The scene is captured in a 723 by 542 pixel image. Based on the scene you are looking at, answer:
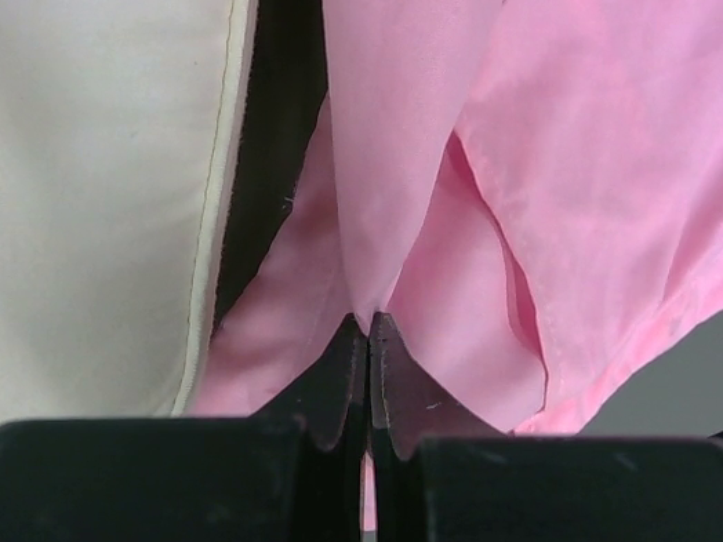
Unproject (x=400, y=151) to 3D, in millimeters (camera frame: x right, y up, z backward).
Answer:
(10, 30, -134)

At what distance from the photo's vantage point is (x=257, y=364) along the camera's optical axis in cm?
15.4

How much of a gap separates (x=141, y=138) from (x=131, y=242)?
0.069 feet

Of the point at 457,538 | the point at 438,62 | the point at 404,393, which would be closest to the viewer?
the point at 457,538

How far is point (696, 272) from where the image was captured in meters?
0.23

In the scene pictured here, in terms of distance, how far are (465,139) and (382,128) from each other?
0.05 metres

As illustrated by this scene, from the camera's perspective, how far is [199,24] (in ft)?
0.34

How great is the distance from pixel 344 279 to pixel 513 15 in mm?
95

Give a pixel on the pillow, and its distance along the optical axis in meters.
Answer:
(57, 174), 0.099 meters

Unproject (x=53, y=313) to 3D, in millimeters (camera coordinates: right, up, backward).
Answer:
(-63, -9, -109)

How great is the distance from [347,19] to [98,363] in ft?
0.31

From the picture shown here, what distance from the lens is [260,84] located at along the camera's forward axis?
146 mm

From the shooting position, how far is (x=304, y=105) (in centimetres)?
15.2

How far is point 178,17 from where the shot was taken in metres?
0.10

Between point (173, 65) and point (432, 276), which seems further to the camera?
point (432, 276)

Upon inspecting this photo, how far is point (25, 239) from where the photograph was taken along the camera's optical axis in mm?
102

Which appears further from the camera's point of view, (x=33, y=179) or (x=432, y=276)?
(x=432, y=276)

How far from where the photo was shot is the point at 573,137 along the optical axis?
0.611ft
